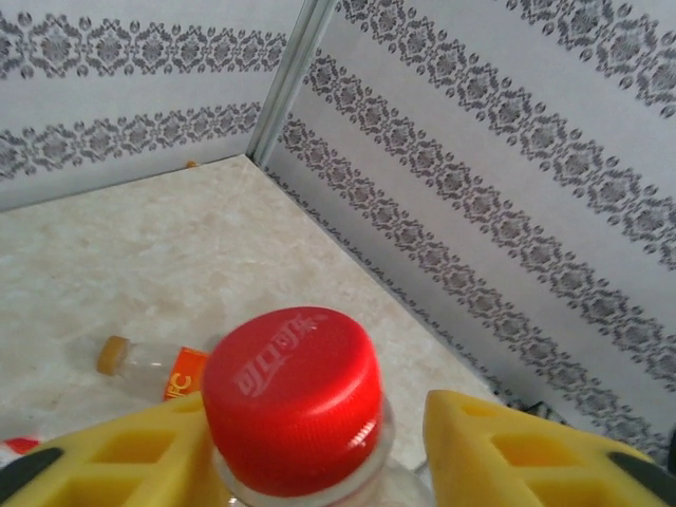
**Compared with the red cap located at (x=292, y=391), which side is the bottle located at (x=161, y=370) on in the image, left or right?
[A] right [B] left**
B

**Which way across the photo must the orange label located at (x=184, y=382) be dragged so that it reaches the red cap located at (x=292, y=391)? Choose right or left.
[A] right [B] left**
A

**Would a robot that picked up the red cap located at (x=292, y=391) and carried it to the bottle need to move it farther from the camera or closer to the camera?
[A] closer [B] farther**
B

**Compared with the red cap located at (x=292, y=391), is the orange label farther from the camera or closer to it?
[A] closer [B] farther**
B

